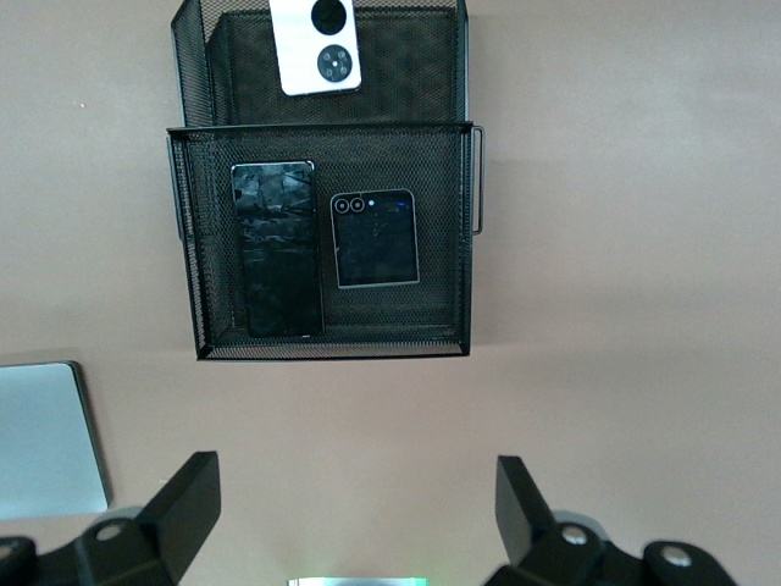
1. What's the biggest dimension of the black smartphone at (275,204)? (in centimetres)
approx. 15.2 cm
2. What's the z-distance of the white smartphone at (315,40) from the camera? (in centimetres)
approx. 42.5 cm
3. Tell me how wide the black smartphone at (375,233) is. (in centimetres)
approx. 7.1 cm
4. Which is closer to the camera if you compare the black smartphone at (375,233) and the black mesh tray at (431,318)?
the black smartphone
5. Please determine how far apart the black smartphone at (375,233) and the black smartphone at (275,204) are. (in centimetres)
approx. 9.0 cm
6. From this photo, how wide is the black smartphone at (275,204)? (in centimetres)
approx. 6.6 cm
